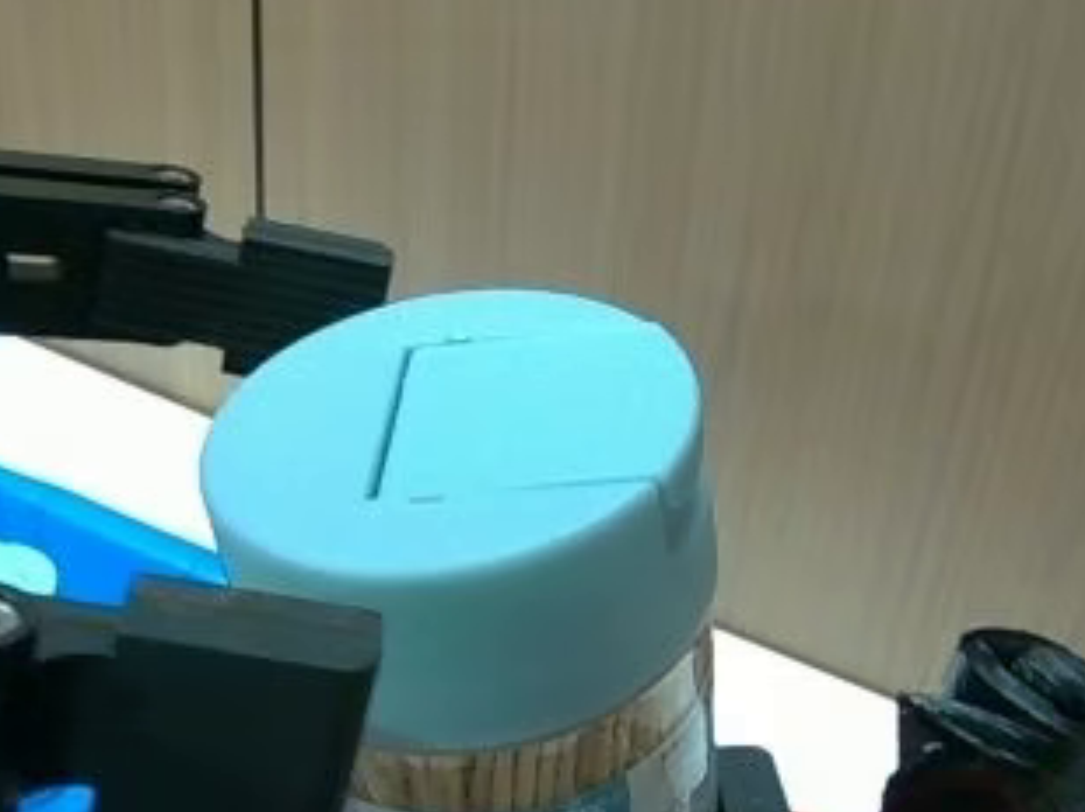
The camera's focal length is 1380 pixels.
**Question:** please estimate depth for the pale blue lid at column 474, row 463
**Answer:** It's roughly 115 mm from the lens.

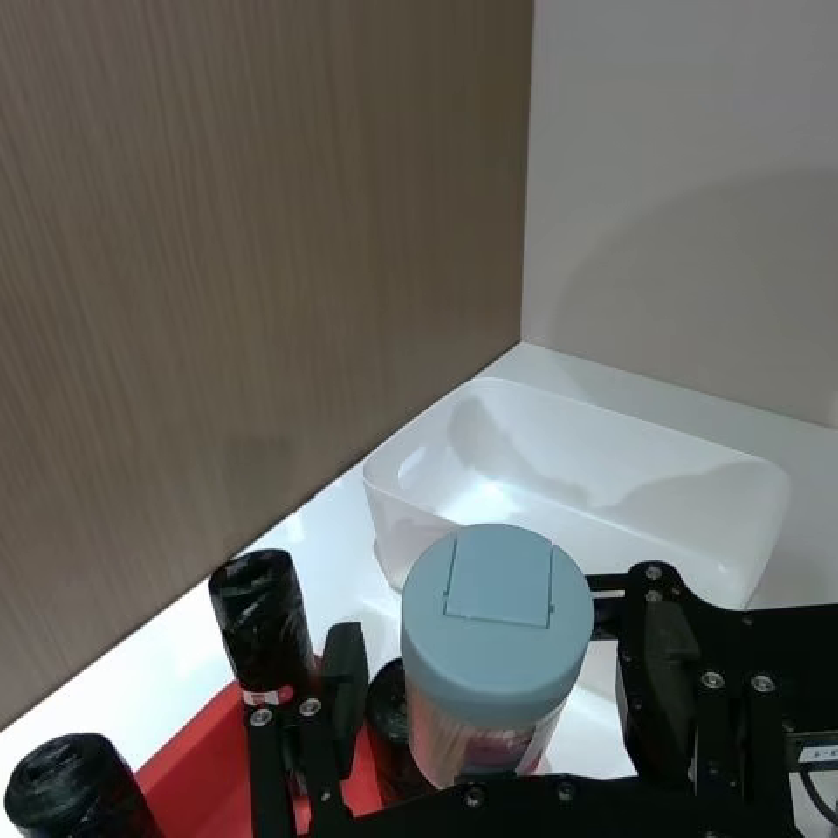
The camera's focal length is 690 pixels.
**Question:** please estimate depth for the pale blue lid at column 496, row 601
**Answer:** It's roughly 180 mm from the lens.

